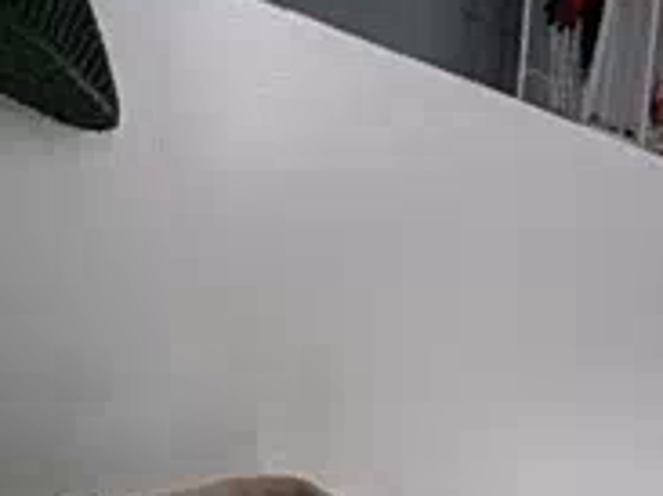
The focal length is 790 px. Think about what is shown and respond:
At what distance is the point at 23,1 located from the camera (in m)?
0.15

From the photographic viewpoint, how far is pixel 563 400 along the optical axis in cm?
37.8

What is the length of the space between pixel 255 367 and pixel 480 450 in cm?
13.8

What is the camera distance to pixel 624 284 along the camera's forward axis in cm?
41.8

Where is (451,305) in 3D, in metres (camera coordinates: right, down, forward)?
(0.047, 0.023, 0.300)

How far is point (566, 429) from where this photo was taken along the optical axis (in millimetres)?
386

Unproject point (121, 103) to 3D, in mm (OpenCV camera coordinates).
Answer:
(-49, -34, 195)

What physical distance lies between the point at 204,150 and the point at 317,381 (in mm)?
83

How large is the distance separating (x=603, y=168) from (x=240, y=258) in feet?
0.75

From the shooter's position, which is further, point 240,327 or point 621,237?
point 621,237

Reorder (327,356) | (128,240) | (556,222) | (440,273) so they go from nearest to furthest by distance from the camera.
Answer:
(128,240) < (327,356) < (440,273) < (556,222)

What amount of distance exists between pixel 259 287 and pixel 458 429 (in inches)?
4.98

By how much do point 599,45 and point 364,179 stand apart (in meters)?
1.67

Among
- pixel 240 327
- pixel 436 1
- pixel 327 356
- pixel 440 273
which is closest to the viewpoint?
pixel 240 327

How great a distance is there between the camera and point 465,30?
63.42 inches

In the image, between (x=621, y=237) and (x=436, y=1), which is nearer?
(x=621, y=237)

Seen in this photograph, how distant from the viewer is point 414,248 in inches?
11.04

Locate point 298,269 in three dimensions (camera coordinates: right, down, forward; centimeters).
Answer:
(-0.9, 0.7, 24.0)

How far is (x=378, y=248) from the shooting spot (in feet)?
0.87

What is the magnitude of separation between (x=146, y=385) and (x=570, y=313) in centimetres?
23.5

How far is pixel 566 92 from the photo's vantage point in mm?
1739

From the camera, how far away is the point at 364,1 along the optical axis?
139.1cm

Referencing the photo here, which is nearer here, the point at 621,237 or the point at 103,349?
the point at 103,349
